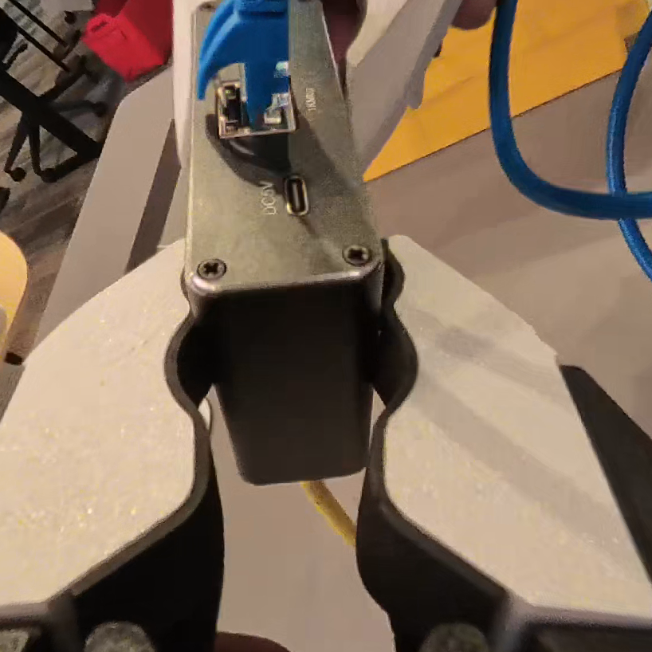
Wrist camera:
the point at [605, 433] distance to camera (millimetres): 84
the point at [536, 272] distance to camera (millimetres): 384
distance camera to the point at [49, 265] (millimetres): 2484
